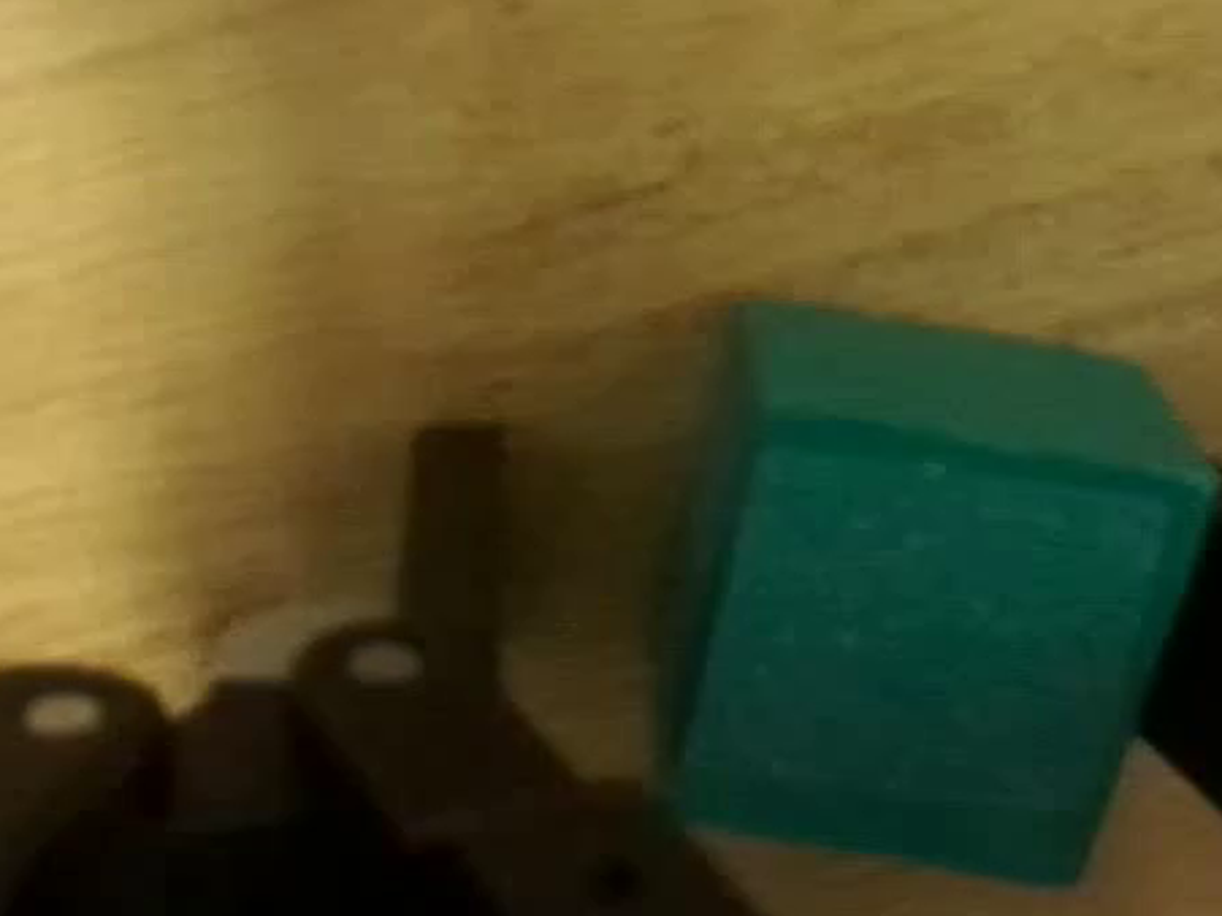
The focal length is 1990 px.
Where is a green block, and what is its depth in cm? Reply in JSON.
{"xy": [957, 475], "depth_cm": 13.5}
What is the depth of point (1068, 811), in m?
0.144
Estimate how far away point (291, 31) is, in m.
0.152
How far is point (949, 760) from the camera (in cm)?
14.3
